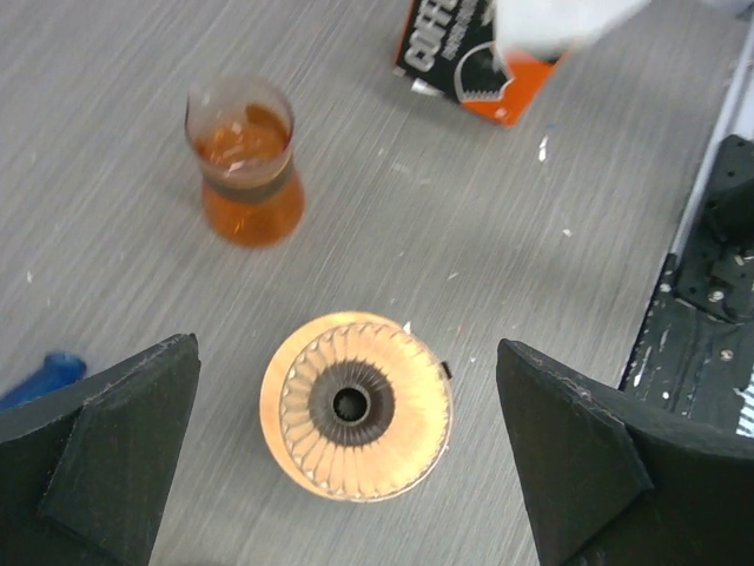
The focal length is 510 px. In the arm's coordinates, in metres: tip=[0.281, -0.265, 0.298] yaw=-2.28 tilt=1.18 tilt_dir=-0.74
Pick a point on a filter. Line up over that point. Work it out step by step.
Filter: at (356, 394)
Going straight down, the gripper lands at: (325, 401)
Gap right in the image ≈ 0.021 m
Gap up in the image ≈ 0.006 m
Image right, in the arm's axes = (cos(yaw), sin(yaw)) = (cos(-2.28), sin(-2.28)) = (-0.651, -0.759)
Image up, in the arm's axes = (-sin(yaw), cos(yaw)) = (0.759, -0.651)
Move = gap right × image right + gap up × image up = 0.021 × (-0.651, -0.759) + 0.006 × (0.759, -0.651) = (-0.009, -0.020) m
Goal = tip + move = (0.281, -0.265) + (-0.009, -0.020) = (0.272, -0.285) m
Distance to move = √((-0.009)² + (-0.020)²) = 0.022 m
Lined up to begin with (within 0.02 m)? 0.022 ≥ 0.02, so no
